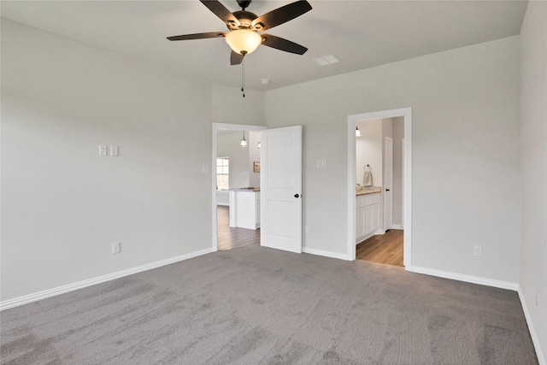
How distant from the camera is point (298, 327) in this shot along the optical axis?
89.2 inches

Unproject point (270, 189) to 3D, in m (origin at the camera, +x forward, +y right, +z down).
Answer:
(4.77, -0.05, 0.11)

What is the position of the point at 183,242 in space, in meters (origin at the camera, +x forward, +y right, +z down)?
(4.10, -1.29, 0.85)

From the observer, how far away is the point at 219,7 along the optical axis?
6.23ft

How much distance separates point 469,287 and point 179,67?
4.27m

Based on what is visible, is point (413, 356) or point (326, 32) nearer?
point (413, 356)

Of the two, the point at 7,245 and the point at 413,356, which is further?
the point at 7,245

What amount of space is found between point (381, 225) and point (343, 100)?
9.62 feet

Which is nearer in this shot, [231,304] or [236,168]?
[231,304]

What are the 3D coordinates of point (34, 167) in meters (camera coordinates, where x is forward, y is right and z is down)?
(2.76, -2.30, -0.15)

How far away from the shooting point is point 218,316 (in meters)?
2.44

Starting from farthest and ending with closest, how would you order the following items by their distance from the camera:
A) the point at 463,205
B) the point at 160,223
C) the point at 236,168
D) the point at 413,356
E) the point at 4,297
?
the point at 236,168 → the point at 160,223 → the point at 463,205 → the point at 4,297 → the point at 413,356

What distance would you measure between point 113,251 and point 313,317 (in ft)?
7.96

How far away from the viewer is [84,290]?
304 centimetres

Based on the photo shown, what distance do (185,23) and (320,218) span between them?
3028mm

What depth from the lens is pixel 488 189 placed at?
307 centimetres

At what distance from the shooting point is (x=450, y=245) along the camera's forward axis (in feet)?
10.9

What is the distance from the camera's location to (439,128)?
335cm

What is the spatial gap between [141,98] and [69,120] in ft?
2.86

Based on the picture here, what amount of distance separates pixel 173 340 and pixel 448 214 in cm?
310

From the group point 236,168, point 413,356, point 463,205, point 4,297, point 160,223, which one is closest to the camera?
point 413,356

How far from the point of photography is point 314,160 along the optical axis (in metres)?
4.38

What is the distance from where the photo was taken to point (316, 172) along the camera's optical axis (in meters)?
4.36
